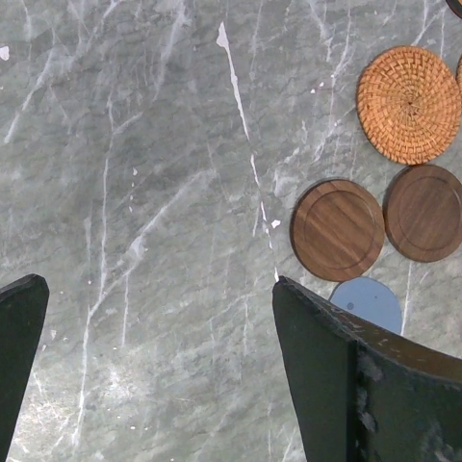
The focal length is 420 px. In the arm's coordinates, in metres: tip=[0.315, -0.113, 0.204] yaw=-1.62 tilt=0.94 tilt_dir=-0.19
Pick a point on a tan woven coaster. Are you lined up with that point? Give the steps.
Tan woven coaster: at (408, 98)
Where the gripper would land if it went straight down: (121, 263)
Offset right in the picture ≈ 0.257 m
Offset up in the picture ≈ 0.152 m
Picture right, in the arm's axes = (cos(yaw), sin(yaw)) = (cos(-1.62), sin(-1.62)) = (-0.049, -0.999)
Picture up, in the arm's axes = (-sin(yaw), cos(yaw)) = (0.999, -0.049)
Move = offset right * picture right + offset up * picture up = 0.257 * (-0.049, -0.999) + 0.152 * (0.999, -0.049) = (0.139, -0.264) m
Goal = tip + move = (0.315, -0.113) + (0.139, -0.264) = (0.454, -0.377) m
Length of the move = sqrt(0.139^2 + (-0.264)^2) = 0.298 m
Lined up (within 0.02 m)? 0.298 >= 0.02, so no
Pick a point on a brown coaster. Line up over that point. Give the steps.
Brown coaster: at (338, 233)
Where the gripper would land if it went straight down: (121, 263)
Offset right in the picture ≈ 0.189 m
Offset up in the picture ≈ 0.027 m
Picture right, in the arm's axes = (cos(yaw), sin(yaw)) = (cos(-1.62), sin(-1.62)) = (-0.049, -0.999)
Picture up, in the arm's axes = (-sin(yaw), cos(yaw)) = (0.999, -0.049)
Move = offset right * picture right + offset up * picture up = 0.189 * (-0.049, -0.999) + 0.027 * (0.999, -0.049) = (0.018, -0.190) m
Goal = tip + move = (0.315, -0.113) + (0.018, -0.190) = (0.333, -0.303) m
Length of the move = sqrt(0.018^2 + (-0.190)^2) = 0.191 m
Lined up before the move (within 0.02 m)? 0.191 >= 0.02, so no
